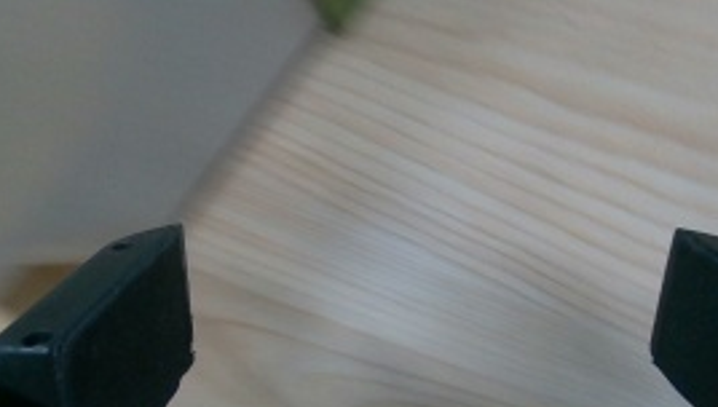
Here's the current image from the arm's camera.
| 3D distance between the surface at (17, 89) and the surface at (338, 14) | 112 millimeters |
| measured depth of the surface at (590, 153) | 170 millimeters |
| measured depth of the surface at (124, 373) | 69 millimeters |
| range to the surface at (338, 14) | 200 millimeters |
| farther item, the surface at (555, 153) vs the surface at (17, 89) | the surface at (555, 153) |
